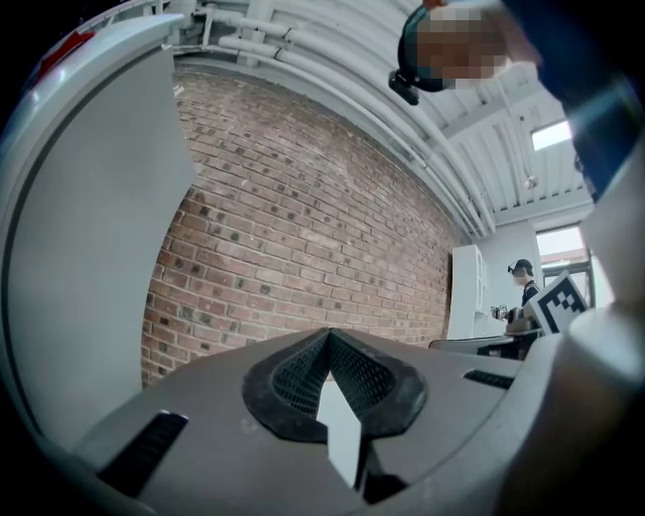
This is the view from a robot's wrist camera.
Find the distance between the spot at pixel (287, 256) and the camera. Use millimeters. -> 654
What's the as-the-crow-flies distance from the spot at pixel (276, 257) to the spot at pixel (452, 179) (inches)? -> 70.5
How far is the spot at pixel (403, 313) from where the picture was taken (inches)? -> 37.6
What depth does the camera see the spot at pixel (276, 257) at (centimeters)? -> 63.2
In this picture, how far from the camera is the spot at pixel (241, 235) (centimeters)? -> 57.5
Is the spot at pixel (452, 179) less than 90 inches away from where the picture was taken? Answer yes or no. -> Yes.
